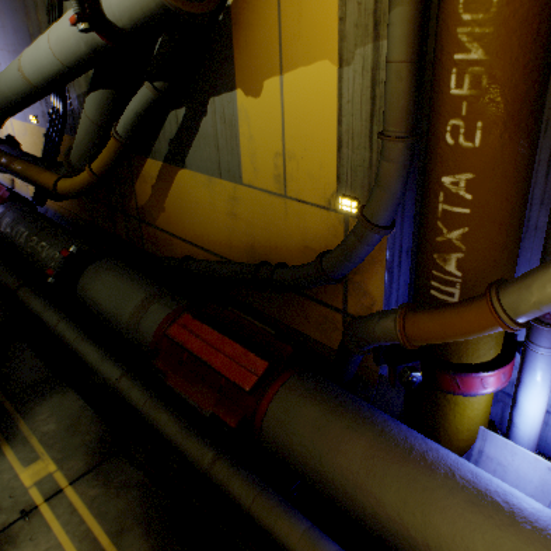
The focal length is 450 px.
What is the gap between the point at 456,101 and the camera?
2651 mm

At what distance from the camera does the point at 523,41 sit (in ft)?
7.66

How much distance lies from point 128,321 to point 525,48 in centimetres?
457

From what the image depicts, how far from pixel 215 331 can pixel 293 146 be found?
1.93 metres

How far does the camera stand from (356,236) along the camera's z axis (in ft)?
12.0

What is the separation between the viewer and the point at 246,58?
4.16 meters

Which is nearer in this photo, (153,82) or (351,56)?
(351,56)

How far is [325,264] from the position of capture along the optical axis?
4.03 metres

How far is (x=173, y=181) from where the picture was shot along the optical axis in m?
5.93

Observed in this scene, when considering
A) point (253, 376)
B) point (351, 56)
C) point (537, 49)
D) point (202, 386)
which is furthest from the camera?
point (202, 386)

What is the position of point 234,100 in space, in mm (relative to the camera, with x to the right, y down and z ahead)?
(-409, -1828, 4500)

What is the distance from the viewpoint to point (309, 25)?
11.5ft

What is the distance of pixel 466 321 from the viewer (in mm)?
2799

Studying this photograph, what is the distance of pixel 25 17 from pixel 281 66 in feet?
19.4

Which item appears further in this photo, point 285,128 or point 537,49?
point 285,128

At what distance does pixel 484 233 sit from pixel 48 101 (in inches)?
308

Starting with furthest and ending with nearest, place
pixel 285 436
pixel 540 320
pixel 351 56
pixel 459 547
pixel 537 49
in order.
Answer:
pixel 285 436
pixel 351 56
pixel 540 320
pixel 459 547
pixel 537 49

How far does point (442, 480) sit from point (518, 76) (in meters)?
2.60

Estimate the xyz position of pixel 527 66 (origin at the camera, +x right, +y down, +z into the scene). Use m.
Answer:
(1.51, -1.25, 2.41)

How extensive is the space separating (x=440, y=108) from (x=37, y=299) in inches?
222

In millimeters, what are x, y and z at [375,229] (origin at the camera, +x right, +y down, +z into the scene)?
(801, -380, 3483)

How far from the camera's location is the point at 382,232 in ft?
11.5
